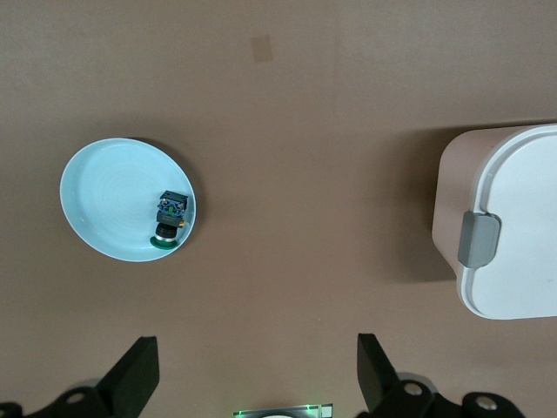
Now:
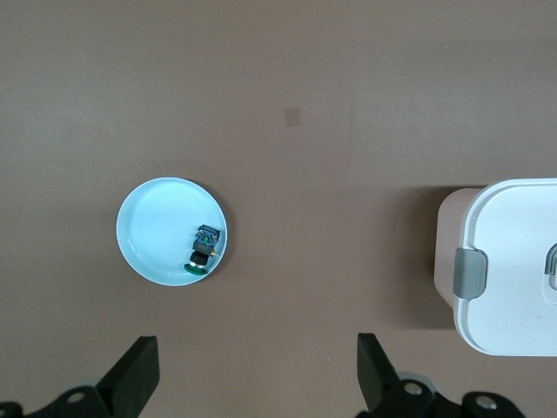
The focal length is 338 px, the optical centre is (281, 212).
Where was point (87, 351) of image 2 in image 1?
[58, 332]
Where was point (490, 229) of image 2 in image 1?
[508, 189]
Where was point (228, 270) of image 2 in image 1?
[202, 239]
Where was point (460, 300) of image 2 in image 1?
[466, 269]
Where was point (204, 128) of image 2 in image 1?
[149, 70]
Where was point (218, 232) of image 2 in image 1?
[184, 199]
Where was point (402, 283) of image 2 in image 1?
[396, 238]
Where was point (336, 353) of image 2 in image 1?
[326, 313]
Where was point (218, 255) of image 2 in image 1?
[188, 224]
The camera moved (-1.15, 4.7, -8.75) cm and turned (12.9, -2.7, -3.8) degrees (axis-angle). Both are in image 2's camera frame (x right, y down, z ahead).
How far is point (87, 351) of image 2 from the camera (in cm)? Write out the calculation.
Match in image 1: (58, 332)
Lens distortion: small
With the camera's turn undone = (58, 332) rotated by (-12.9, 2.7, 3.8) degrees = (47, 404)
Shift in y = 404 - 351 = 53 px
Pixels from centre = 404 - 212 = 192 px
Depth = (focal length × move down - pixels from centre × move ahead) / shift = (338 × 4.7 - 192 × (-8.75)) / 53 = (1588.6 - (-1680)) / 53 = 3268.6 / 53 = 61.7 cm
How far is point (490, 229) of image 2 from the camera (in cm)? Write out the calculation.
Match in image 1: (508, 189)
Lens distortion: small
With the camera's turn undone = (508, 189) rotated by (-12.9, 2.7, 3.8) degrees = (534, 283)
Shift in y = 283 - 229 = 54 px
Pixels from centre = 283 - 212 = 71 px
Depth = (focal length × move down - pixels from centre × move ahead) / shift = (338 × 4.7 - 71 × (-8.75)) / 54 = (1588.6 - (-621.25)) / 54 = 2209.85 / 54 = 40.9 cm
